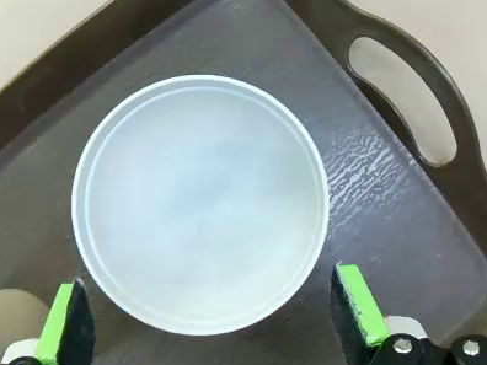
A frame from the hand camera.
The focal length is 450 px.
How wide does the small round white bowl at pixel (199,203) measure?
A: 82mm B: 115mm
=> B: 115mm
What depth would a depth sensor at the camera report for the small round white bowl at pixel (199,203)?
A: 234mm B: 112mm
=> A: 234mm
